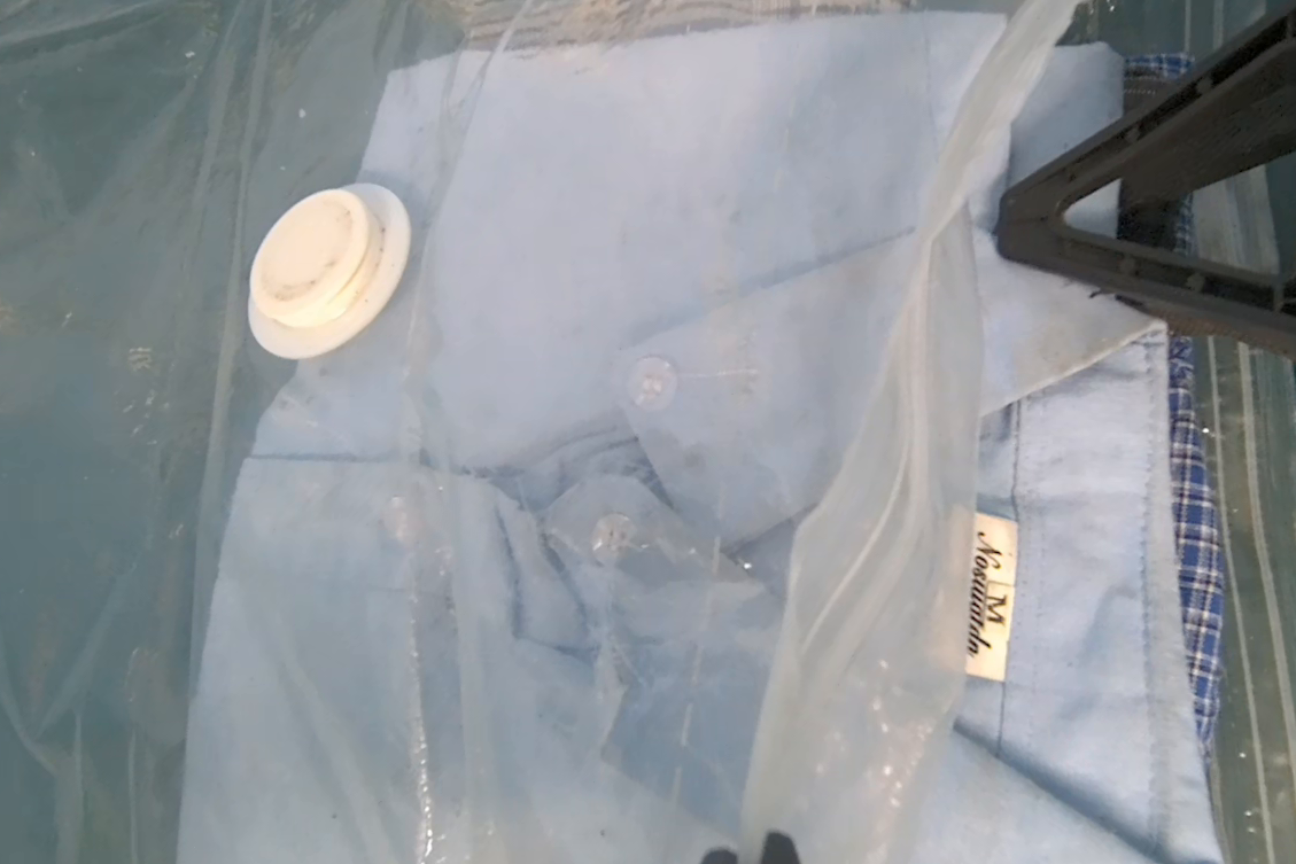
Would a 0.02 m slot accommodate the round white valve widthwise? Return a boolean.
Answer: False
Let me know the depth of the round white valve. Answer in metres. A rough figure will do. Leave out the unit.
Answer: 0.21
